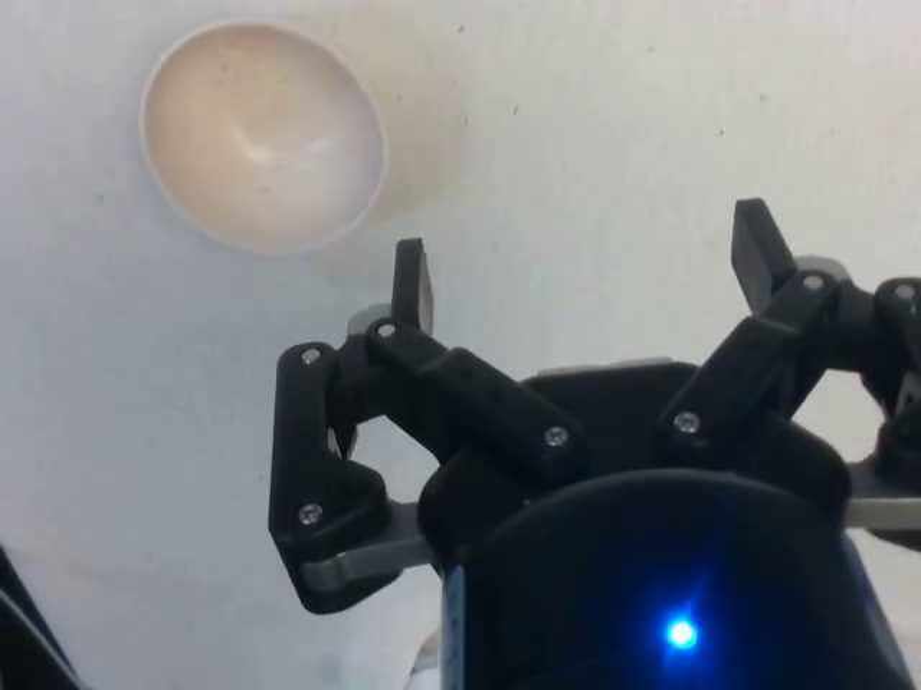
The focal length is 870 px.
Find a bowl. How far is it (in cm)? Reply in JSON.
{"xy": [262, 132], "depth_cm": 48.3}
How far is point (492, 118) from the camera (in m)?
0.484
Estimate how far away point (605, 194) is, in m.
0.512
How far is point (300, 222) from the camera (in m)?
0.483
